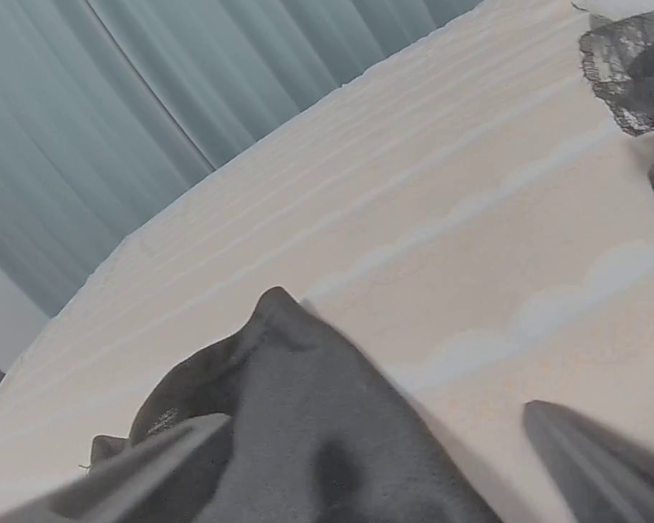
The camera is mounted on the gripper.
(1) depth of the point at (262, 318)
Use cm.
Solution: 19.1 centimeters.
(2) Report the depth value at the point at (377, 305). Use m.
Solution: 0.154 meters.
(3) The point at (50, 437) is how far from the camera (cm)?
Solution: 27.6 centimeters.
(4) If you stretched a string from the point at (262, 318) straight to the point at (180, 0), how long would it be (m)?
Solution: 1.382 meters.
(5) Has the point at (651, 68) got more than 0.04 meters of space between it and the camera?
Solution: Yes.
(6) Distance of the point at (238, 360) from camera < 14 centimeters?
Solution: No.
